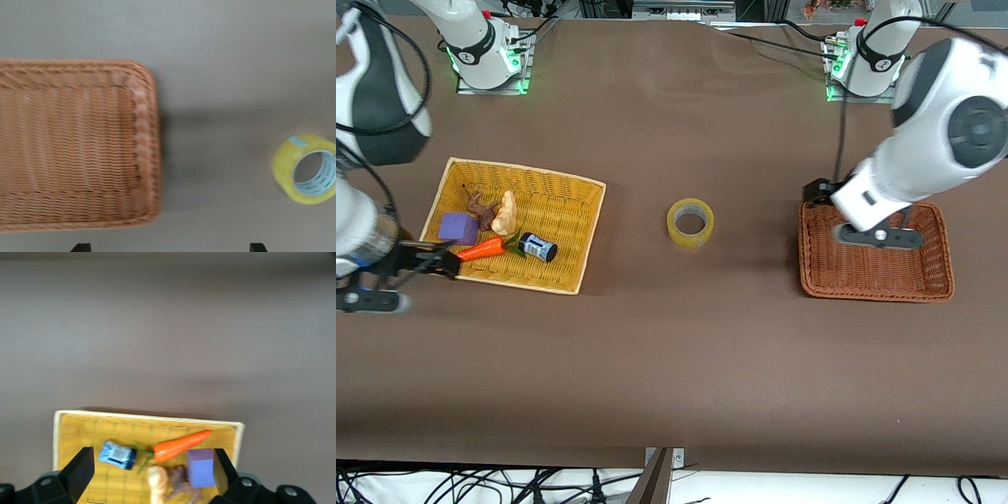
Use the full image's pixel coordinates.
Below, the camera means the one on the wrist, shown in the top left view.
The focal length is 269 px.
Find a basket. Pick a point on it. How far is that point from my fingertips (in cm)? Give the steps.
Where the fingertips would meet: at (171, 249), depth ≈ 16.4 cm
Basket: at (54, 145), depth ≈ 42.1 cm
Forward = object depth − fingertip depth = 42.1 − 16.4 = 25.7 cm
Right of the fingertips ≈ -20.1 cm
Down from the fingertips ≈ -6.6 cm
Distance = √(forward² + right² + down²) = √(25.7² + (-20.1)² + (-6.6)²) = 33.3 cm
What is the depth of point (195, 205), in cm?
48.1
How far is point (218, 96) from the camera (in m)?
0.426
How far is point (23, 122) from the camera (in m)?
0.406
